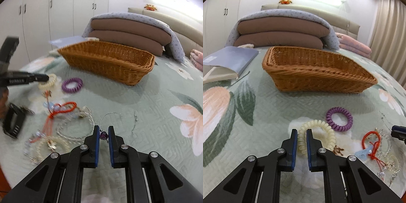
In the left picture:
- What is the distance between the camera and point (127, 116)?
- 0.166 meters
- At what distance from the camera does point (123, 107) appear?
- 0.180 meters
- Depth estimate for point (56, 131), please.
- 0.140 meters
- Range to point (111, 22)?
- 0.537 meters
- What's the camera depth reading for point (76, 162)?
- 0.059 meters
